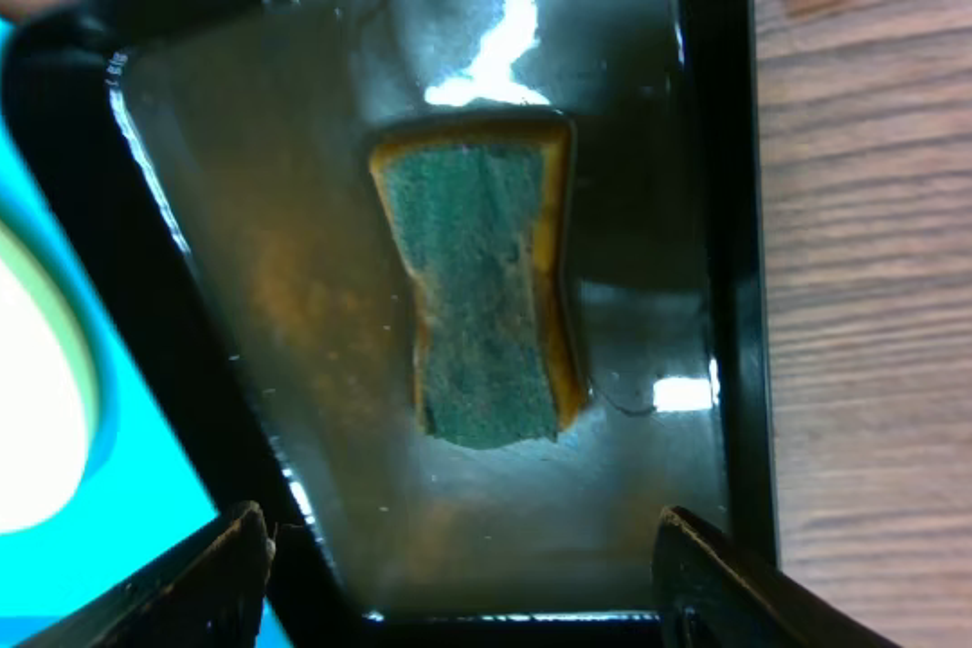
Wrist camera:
How far does the black tray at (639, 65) sit to either side of the jaws? Answer: Right by 48 mm.
What forward distance along the gripper's pointing direction separates the fingertips from the sponge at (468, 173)? Answer: About 84 mm.
My camera shows the black tray; should I move up or down in this frame to point straight at it? Answer: Up.
Please state the horizontal and vertical adjustment that aligns the gripper's axis with the sponge. Answer: Right by 3 mm and up by 43 mm.
